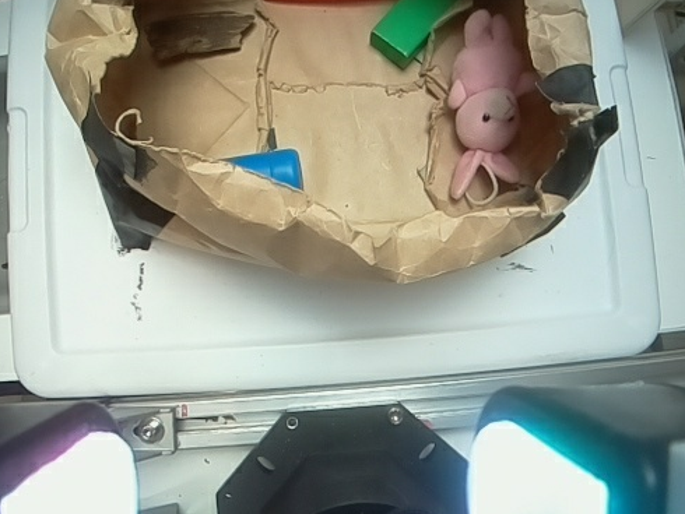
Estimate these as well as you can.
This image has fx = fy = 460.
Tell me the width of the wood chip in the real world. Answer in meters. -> 0.027 m
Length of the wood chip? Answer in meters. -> 0.065 m
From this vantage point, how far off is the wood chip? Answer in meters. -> 0.285 m
